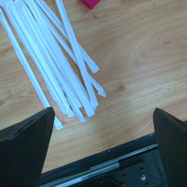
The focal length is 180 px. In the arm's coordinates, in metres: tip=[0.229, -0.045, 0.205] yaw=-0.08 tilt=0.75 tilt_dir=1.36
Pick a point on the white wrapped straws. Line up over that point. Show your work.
White wrapped straws: pixel (50, 52)
Where the gripper would land: (91, 87)
Gap right in the image ≈ -0.074 m
Gap up in the image ≈ 0.063 m
Image right, in the arm's axes = (cos(yaw), sin(yaw)) = (cos(-0.08), sin(-0.08)) = (0.997, -0.080)
Image up, in the arm's axes = (-sin(yaw), cos(yaw)) = (0.080, 0.997)
Move = gap right · image right + gap up · image up = -0.074 · (0.997, -0.080) + 0.063 · (0.080, 0.997) = (-0.069, 0.069) m
Goal = tip + move = (0.229, -0.045) + (-0.069, 0.069) = (0.160, 0.024) m
Length of the move = √((-0.069)² + 0.069²) = 0.098 m
Lined up before the move (within 0.02 m)? 0.098 ≥ 0.02, so no
